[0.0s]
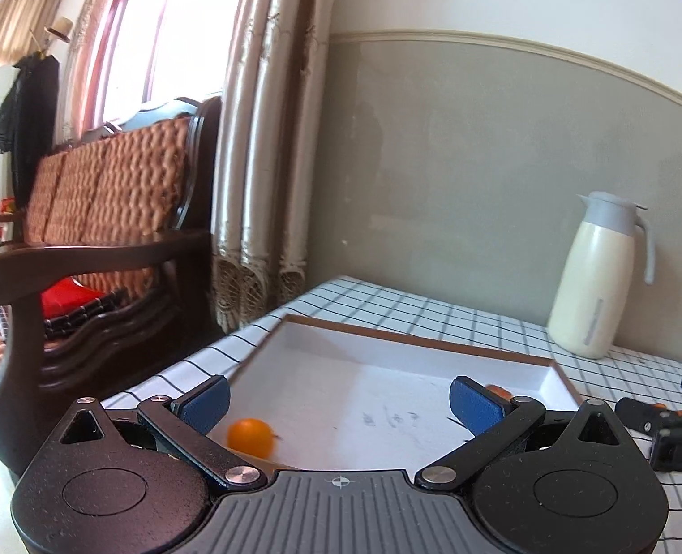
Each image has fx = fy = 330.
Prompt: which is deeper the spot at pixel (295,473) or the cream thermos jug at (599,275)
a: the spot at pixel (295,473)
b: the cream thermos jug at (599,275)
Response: b: the cream thermos jug at (599,275)

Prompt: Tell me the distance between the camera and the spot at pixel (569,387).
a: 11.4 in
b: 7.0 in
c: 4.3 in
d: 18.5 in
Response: a: 11.4 in

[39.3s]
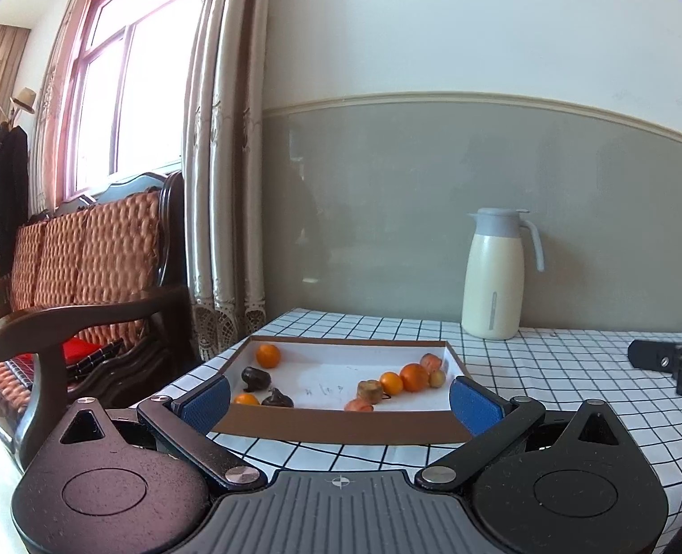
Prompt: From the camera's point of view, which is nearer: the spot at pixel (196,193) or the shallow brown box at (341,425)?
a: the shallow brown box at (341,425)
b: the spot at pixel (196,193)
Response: a: the shallow brown box at (341,425)

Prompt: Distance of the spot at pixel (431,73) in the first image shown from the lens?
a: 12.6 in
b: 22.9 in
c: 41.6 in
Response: b: 22.9 in

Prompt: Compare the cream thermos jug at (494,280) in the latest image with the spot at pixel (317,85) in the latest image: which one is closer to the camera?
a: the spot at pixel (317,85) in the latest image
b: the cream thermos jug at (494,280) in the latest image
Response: b: the cream thermos jug at (494,280) in the latest image

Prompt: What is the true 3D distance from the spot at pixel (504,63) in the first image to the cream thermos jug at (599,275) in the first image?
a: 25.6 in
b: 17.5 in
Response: b: 17.5 in

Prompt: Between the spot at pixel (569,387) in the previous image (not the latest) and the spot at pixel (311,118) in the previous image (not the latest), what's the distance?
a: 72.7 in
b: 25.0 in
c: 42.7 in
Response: b: 25.0 in

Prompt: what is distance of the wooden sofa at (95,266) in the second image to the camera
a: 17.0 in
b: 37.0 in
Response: b: 37.0 in

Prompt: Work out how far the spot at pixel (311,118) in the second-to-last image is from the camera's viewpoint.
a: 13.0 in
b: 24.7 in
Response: b: 24.7 in

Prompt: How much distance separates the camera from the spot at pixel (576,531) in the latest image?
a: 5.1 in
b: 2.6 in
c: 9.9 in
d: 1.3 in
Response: d: 1.3 in

